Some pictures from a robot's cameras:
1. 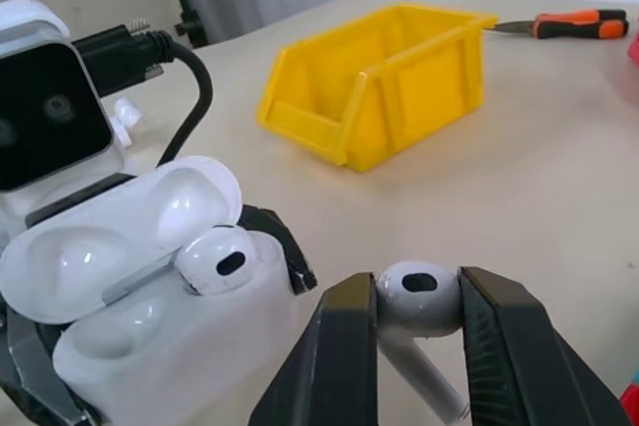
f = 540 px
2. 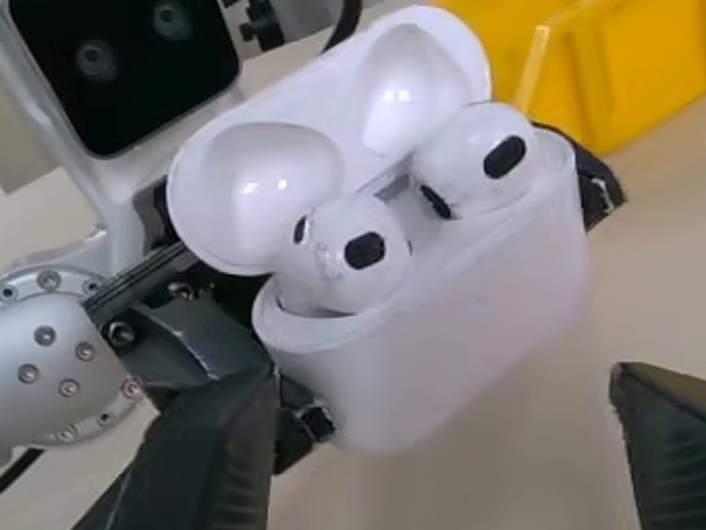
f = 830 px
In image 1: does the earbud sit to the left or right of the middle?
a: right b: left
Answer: b
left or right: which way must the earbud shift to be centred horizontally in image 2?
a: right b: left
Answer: b
